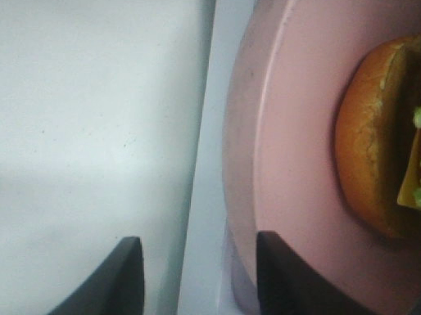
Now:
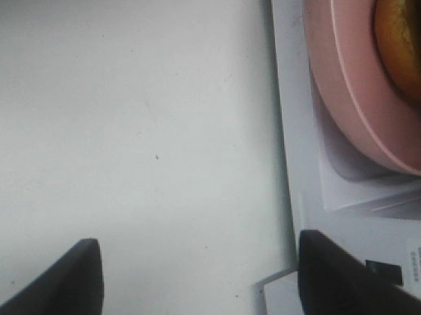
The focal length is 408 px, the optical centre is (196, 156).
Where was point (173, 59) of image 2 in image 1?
[29, 125]
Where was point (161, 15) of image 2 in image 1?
[22, 56]
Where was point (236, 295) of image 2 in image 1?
out of view
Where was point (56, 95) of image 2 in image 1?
out of view
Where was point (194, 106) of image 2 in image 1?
[53, 197]
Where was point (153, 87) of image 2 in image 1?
out of view
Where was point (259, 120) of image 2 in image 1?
[158, 219]
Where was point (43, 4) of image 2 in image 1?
out of view
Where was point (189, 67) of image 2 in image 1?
[57, 139]
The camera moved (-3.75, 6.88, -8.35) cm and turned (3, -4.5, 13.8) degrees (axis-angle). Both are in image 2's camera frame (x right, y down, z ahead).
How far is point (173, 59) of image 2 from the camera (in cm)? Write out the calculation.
In image 1: (29, 125)
Lens distortion: small
Without the rotation = (29, 125) rotated by (-3, 4.5, -13.8) degrees = (65, 183)
Parallax in y = 183 - 59 = 124 px
Pixels from centre = 183 - 156 = 27 px
Depth = (focal length · move down - pixels from centre · move ahead) / parallax = (408 · 6.88 - 27 · (-8.35)) / 124 = (2807.04 - (-225.45)) / 124 = 3032.49 / 124 = 24.5 cm
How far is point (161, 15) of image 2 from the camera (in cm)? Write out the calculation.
In image 1: (22, 56)
Lens distortion: small
Without the rotation = (22, 56) rotated by (-3, 4.5, -13.8) degrees = (44, 120)
Parallax in x = 44 - 161 = -117 px
Pixels from centre = 44 - 196 = -152 px
Depth = (focal length · move right - pixels from centre · move ahead) / parallax = (408 · (-3.75) - (-152) · (-8.35)) / (-117) = (-1530 - 1269.2) / (-117) = -2799.2 / (-117) = 23.9 cm
